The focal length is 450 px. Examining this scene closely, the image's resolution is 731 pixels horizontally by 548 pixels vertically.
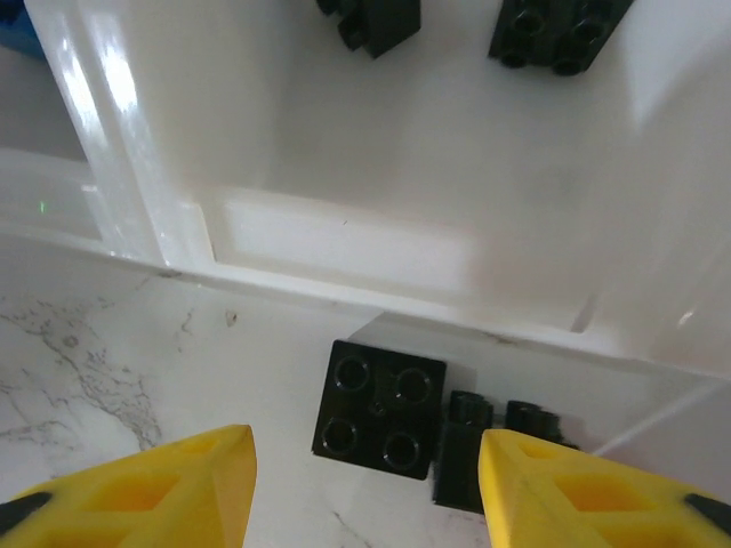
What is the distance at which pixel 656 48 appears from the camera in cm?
10.6

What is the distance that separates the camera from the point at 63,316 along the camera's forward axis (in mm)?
153

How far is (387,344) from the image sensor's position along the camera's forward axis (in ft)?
0.460

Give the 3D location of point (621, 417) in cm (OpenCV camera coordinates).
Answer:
(7.5, 4.1, 13.0)

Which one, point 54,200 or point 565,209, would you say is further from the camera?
point 565,209

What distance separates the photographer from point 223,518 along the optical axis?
0.075 meters

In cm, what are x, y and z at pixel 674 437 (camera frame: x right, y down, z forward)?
(8.9, 4.6, 12.8)

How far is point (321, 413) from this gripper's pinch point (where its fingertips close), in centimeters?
3.0

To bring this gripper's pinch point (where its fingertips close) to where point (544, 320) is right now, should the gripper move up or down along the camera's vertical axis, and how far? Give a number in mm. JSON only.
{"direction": "up", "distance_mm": 26}

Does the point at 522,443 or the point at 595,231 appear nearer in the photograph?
the point at 522,443

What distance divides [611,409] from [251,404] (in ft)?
0.357

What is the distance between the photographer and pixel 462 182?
143mm

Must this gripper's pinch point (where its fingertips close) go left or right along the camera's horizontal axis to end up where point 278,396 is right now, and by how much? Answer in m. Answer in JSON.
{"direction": "left", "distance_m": 0.028}

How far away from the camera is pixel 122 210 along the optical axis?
10.9 cm

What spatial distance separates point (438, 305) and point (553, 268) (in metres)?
0.027

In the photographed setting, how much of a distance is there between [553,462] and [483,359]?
0.063 m

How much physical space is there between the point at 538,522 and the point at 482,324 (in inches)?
1.99

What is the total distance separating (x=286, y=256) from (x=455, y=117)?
0.077m

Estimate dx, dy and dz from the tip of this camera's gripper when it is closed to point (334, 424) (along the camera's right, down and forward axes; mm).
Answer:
(-9, 2, 25)

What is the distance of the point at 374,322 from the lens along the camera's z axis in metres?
0.142

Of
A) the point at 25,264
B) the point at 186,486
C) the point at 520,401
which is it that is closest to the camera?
the point at 186,486

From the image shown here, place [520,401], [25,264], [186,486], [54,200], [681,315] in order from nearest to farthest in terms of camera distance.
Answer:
[186,486], [681,315], [54,200], [520,401], [25,264]

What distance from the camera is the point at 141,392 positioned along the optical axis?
0.147m

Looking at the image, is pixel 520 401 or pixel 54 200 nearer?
pixel 54 200

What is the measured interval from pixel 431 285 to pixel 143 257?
0.076 m

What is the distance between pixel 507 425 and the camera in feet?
0.427

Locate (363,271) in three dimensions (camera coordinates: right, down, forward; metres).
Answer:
(0.000, -0.002, 0.106)
